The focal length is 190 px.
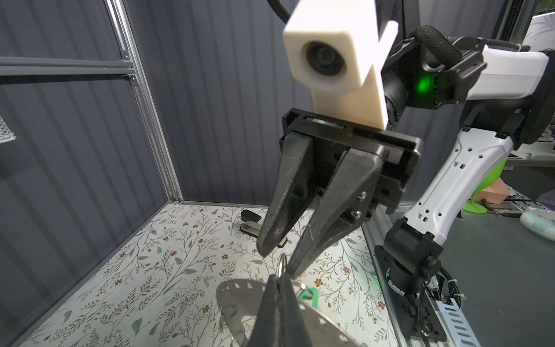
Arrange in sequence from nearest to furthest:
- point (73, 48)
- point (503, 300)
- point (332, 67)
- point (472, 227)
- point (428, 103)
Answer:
point (332, 67)
point (428, 103)
point (503, 300)
point (73, 48)
point (472, 227)

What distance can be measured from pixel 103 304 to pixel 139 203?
1.023 feet

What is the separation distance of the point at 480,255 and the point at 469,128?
34.7cm

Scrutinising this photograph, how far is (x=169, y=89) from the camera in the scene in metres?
0.649

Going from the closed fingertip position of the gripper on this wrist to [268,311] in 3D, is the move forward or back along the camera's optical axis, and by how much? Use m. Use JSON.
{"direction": "back", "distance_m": 0.024}

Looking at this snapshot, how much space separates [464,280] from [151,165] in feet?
3.165

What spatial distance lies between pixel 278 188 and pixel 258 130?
54.9 cm

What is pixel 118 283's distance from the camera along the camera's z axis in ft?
1.546

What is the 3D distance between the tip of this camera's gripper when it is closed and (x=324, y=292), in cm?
39.8

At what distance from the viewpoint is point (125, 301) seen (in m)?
0.433

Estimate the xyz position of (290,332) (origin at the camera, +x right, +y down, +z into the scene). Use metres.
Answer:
(0.004, 0.047, 0.062)

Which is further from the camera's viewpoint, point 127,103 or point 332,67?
point 127,103

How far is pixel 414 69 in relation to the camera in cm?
18.5

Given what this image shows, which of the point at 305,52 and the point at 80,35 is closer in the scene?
the point at 305,52

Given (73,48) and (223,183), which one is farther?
(223,183)

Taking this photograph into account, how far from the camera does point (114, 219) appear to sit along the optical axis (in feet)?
1.934

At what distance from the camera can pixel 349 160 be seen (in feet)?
0.400

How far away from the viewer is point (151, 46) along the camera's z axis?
1.963 ft

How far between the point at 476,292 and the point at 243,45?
79.0 centimetres

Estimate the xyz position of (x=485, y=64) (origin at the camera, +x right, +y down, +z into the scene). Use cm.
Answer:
(19.5, -9.6, 18.3)

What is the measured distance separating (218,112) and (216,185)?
27.5 centimetres

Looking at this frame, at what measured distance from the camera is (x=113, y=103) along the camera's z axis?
0.574 meters

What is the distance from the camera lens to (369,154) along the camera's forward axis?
0.120m

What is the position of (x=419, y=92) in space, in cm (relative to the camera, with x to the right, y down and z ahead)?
(14.1, -7.6, 19.3)

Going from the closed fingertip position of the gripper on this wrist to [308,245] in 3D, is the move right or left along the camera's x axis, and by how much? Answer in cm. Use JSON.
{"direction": "right", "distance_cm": 1.8}

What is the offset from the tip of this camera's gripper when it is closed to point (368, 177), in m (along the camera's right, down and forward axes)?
(0.054, -0.048, 0.021)

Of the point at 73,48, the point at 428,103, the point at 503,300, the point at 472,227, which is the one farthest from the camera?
the point at 472,227
